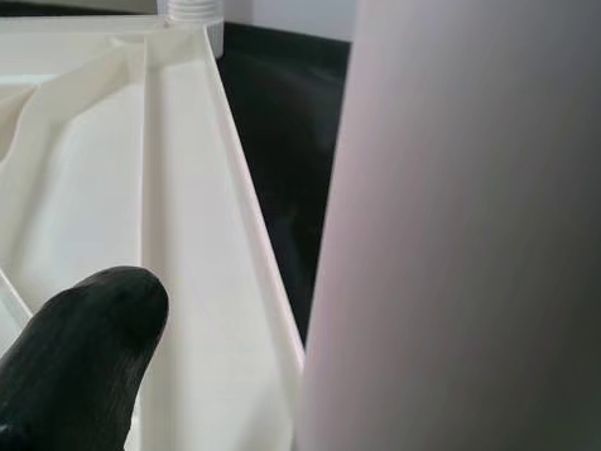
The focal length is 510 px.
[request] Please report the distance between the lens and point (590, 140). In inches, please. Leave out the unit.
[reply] 1.9
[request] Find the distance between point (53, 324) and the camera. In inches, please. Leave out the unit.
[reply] 2.8
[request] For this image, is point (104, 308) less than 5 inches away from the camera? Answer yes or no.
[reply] yes
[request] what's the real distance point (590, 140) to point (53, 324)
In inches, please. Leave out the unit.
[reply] 2.7
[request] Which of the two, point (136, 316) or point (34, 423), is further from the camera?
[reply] point (136, 316)
